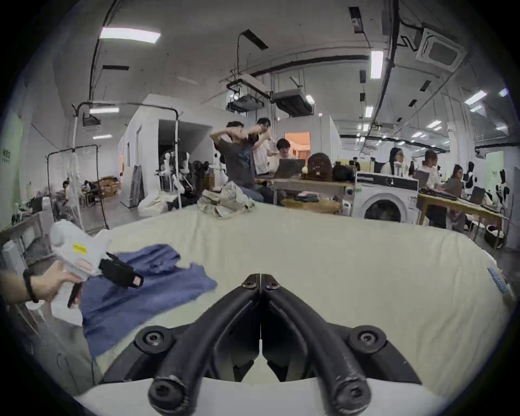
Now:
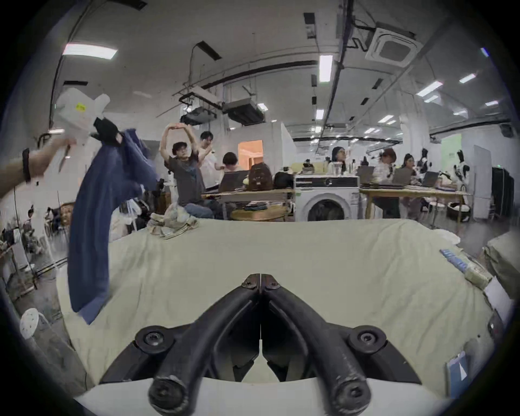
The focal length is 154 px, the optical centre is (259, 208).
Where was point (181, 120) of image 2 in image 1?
[228, 107]
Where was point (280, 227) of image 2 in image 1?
[346, 221]
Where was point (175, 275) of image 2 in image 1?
[241, 263]
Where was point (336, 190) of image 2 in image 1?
[396, 191]
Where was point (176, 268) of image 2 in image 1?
[240, 254]
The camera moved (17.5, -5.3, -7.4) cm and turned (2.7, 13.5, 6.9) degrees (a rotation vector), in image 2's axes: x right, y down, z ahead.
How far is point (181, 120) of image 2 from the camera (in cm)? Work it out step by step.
Same point in image 1: (228, 107)
Lens distortion: too large to triangulate
Depth ≈ 488.9 cm
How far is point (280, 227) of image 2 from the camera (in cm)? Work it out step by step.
Same point in image 1: (346, 221)
Lens distortion: too large to triangulate
Depth ≈ 94.7 cm
